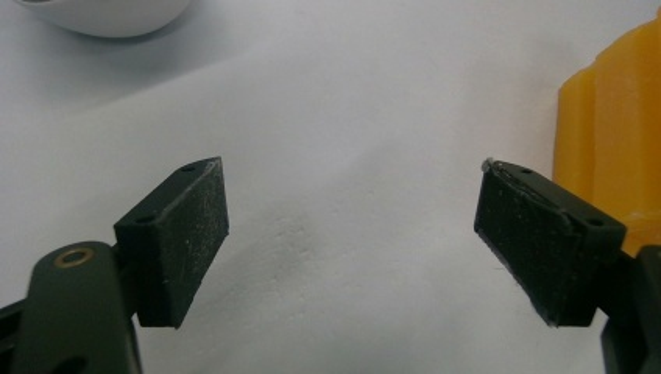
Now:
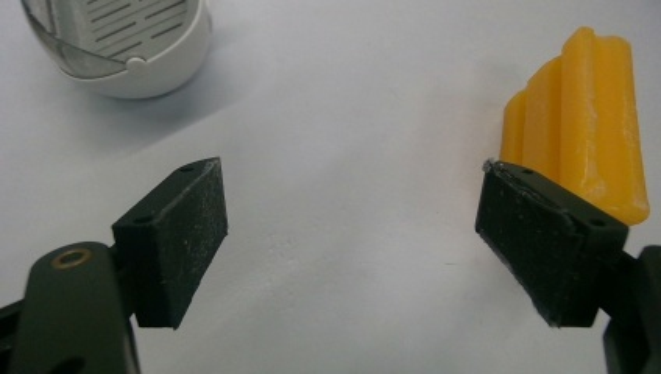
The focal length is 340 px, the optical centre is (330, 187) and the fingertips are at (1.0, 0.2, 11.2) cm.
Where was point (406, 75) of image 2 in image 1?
[446, 42]
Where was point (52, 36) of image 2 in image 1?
out of view
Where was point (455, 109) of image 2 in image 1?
[503, 86]
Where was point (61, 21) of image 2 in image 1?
out of view
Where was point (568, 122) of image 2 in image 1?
out of view
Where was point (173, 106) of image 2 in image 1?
[154, 55]
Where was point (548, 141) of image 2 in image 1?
[642, 123]
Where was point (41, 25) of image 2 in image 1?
out of view
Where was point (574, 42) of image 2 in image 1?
out of view
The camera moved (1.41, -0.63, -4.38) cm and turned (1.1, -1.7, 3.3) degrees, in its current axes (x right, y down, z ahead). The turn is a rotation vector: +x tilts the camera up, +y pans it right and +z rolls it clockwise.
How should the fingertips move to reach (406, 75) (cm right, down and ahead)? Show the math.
Same point in image 1: (446, 42)
Lens distortion: small
Corrected for the turn = (446, 42) rotated by (-1.1, 1.7, -3.3) degrees = (448, 41)
Disparity in x = 448 − 406 = 42 px
Pixels from centre = 448 − 330 = 118 px
Depth = (focal length × move right − pixels from centre × move ahead) / disparity = (340 × 1.41 − 118 × (-4.38)) / 42 = (479.4 − (-516.84)) / 42 = 996.24 / 42 = 23.7 cm
Right of the camera = (x − centre x) × depth / focal length = (406 − 330) × 23.7 / 340 = 5.3 cm
Down from the camera = (y − centre y) × depth / focal length = (75 − 187) × 23.7 / 340 = -7.8 cm
Offset = (right, down, depth) − fingertips = (5.3, -7.8, 23.7) − (1.0, 0.2, 11.2) = (4.3, -8.0, 12.5) cm
Would closing now pinch that exact spot? no
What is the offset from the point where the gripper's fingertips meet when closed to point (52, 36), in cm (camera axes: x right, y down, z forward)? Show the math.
Same point in image 1: out of view, so can't triangulate
Depth by eye ≈ 17.5 cm
Right of the camera ≈ -14.5 cm
Down from the camera ≈ -7.9 cm
Offset = (right, down, depth) − fingertips = (-14.5, -7.9, 17.5) − (1.0, 0.2, 11.2) = (-15.5, -8.1, 6.3) cm
Would closing now pinch that exact spot? no
